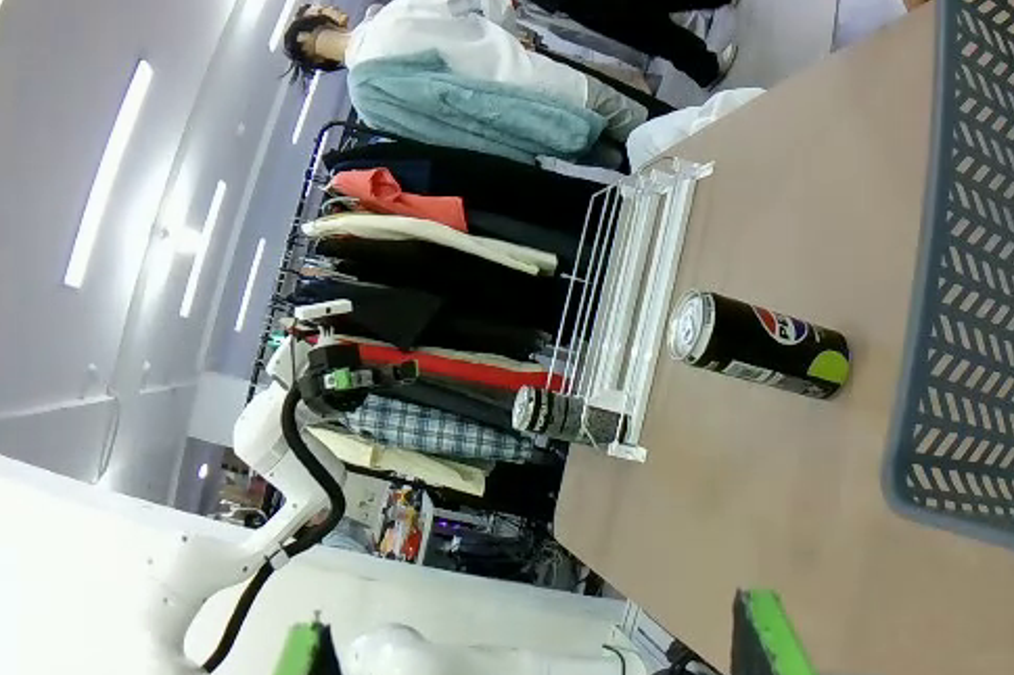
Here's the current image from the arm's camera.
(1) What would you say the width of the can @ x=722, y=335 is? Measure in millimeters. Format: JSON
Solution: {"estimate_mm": 52}
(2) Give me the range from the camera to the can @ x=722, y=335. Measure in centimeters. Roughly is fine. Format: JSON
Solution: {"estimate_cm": 52}
